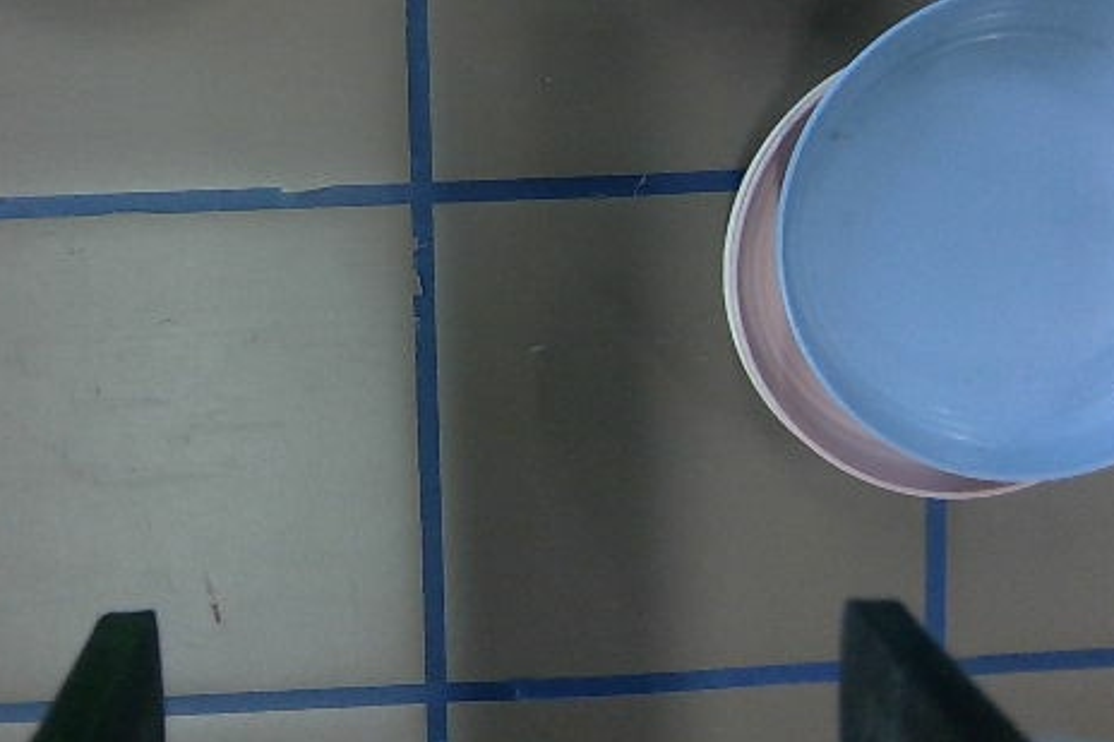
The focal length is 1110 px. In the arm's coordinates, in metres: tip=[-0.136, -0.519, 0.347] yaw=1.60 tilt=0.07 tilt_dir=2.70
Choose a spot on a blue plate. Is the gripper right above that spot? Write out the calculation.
Blue plate: pixel (973, 202)
Spot straight below the gripper: (416, 320)
Error right in the picture ≈ 0.237 m
Error up in the picture ≈ 0.050 m
Picture right, in the arm's axes = (cos(yaw), sin(yaw)) = (cos(1.60), sin(1.60)) = (-0.029, 1.000)
Picture up, in the arm's axes = (-sin(yaw), cos(yaw)) = (-1.000, -0.029)
Move = error right × picture right + error up × picture up = 0.237 × (-0.029, 1.000) + 0.050 × (-1.000, -0.029) = (-0.057, 0.236) m
Goal = tip + move = (-0.136, -0.519) + (-0.057, 0.236) = (-0.193, -0.283) m
Length of the move = √((-0.057)² + 0.236²) = 0.243 m
Lined up (within 0.02 m)? 0.243 ≥ 0.02, so no
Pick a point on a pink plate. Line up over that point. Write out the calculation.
Pink plate: pixel (776, 366)
Spot straight below the gripper: (416, 320)
Error right in the picture ≈ 0.160 m
Error up in the picture ≈ -0.023 m
Picture right, in the arm's axes = (cos(yaw), sin(yaw)) = (cos(1.60), sin(1.60)) = (-0.029, 1.000)
Picture up, in the arm's axes = (-sin(yaw), cos(yaw)) = (-1.000, -0.029)
Move = error right × picture right + error up × picture up = 0.160 × (-0.029, 1.000) + (-0.023) × (-1.000, -0.029) = (0.018, 0.161) m
Goal = tip + move = (-0.136, -0.519) + (0.018, 0.161) = (-0.118, -0.358) m
Length of the move = √(0.018² + 0.161²) = 0.162 m
Lined up to begin with (within 0.02 m)? 0.162 ≥ 0.02, so no
